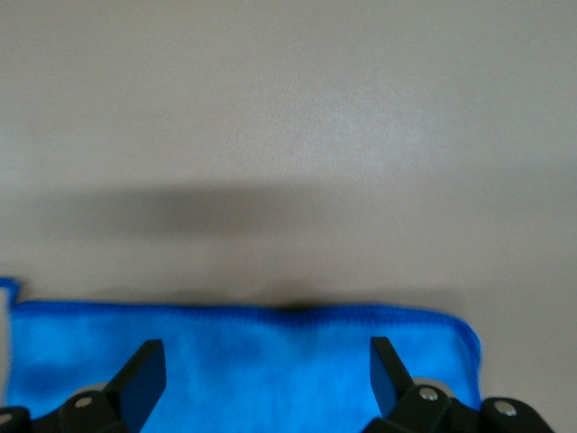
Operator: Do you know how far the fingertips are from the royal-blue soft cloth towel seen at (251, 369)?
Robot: 51 millimetres
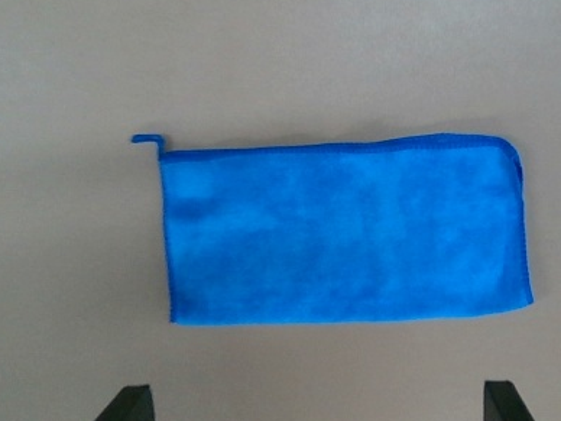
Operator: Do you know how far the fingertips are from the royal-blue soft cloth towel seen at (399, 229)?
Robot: 290 millimetres
